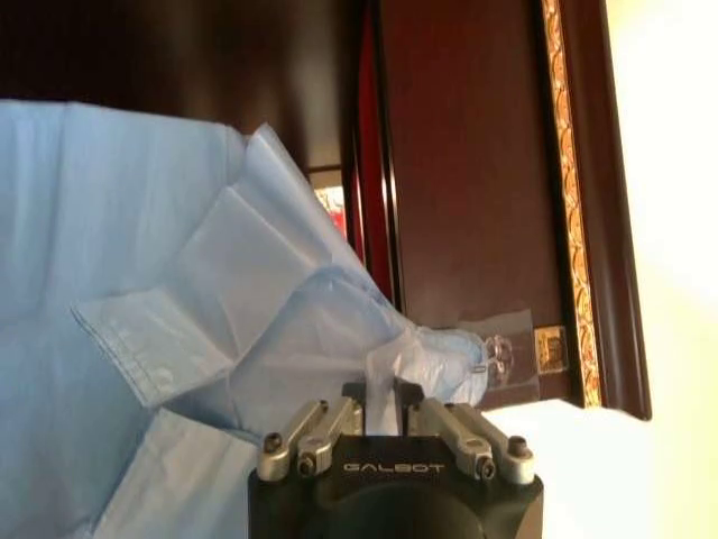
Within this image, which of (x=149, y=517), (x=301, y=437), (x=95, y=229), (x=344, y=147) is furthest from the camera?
(x=344, y=147)

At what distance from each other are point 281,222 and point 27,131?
0.559ft

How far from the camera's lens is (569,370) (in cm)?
27.5

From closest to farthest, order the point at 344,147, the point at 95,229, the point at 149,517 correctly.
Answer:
1. the point at 149,517
2. the point at 95,229
3. the point at 344,147

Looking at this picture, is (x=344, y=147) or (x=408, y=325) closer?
(x=408, y=325)

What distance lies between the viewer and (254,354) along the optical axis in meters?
0.232

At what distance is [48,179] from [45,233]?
0.088 feet

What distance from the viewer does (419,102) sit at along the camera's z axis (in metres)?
0.282

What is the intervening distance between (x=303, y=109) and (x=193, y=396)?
2.376 ft

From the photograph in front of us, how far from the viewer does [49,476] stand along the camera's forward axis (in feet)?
0.754

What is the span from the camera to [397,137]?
279mm

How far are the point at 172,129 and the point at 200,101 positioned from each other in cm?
58.2

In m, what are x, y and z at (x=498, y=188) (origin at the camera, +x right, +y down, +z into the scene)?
(0.104, -0.049, 0.284)

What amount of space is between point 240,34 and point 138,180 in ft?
1.427

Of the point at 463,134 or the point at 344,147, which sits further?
the point at 344,147

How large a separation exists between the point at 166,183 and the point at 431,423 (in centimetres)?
21.1

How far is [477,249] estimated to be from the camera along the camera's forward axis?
27.9 centimetres

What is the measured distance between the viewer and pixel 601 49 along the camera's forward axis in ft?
0.914

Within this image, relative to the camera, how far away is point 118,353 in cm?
20.2

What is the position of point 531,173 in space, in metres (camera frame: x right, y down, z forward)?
(0.131, -0.058, 0.287)

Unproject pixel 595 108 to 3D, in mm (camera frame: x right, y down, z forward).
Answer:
(175, -93, 275)

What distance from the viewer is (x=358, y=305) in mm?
245

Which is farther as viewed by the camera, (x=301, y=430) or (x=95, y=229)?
(x=95, y=229)
